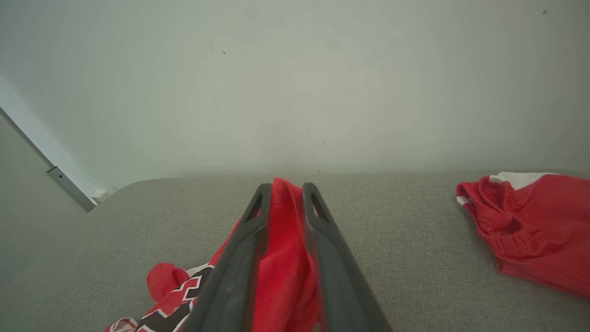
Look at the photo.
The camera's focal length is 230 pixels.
camera proximity the surface at x=404, y=177 vs the surface at x=181, y=92 ... the surface at x=404, y=177
the surface at x=371, y=249 → the surface at x=404, y=177 length ... 6.4in
range to the surface at x=371, y=249 ... 10.6in
distance camera to the surface at x=519, y=152 ... 16.2in
the surface at x=57, y=141 distance from lens ... 34.5in
the surface at x=381, y=119 observed depth ... 18.0in
real distance the surface at x=519, y=152 to the surface at x=545, y=159 ... 2.0in
the surface at x=545, y=159 depth value ... 15.9in
